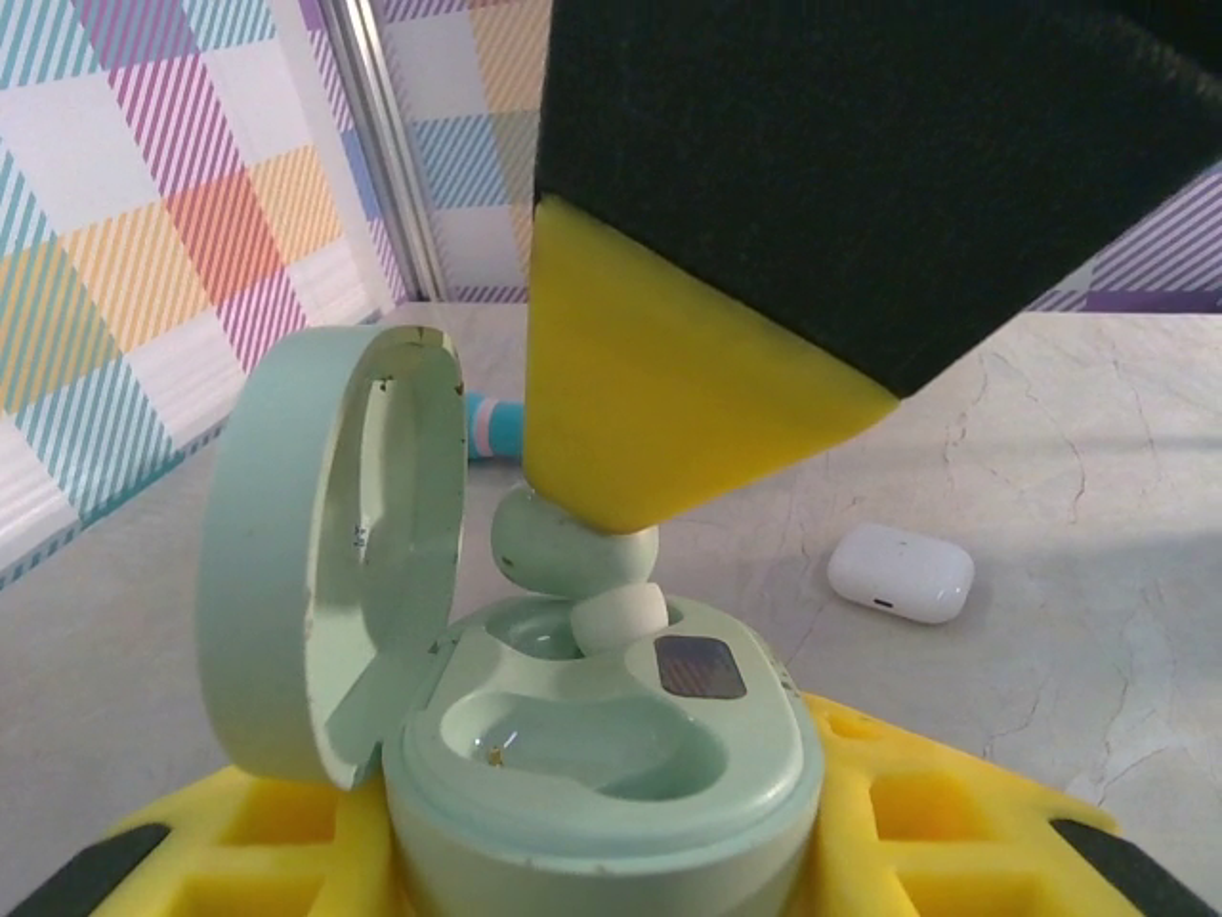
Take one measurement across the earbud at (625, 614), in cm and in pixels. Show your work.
Physical span ≈ 1.1 cm
Endpoints: (574, 632), (664, 602)
Apparent span = sqrt((664 - 574)^2 + (632 - 602)^2) = 95 px
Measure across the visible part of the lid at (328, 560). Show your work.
Physical span ≈ 3.5 cm
Endpoints: (301, 779), (357, 327)
Apparent span = sqrt((357 - 301)^2 + (779 - 327)^2) = 455 px
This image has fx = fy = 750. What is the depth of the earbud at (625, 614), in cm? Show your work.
Distance from the camera = focal length * physical span / apparent span = 750 * 1.1 / 95 = 8.7 cm
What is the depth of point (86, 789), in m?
0.320
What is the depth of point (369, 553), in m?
0.083
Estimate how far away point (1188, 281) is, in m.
0.576
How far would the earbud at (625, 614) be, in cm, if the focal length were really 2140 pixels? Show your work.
Distance from the camera = focal length * physical span / apparent span = 2140 * 1.1 / 95 = 24.8 cm
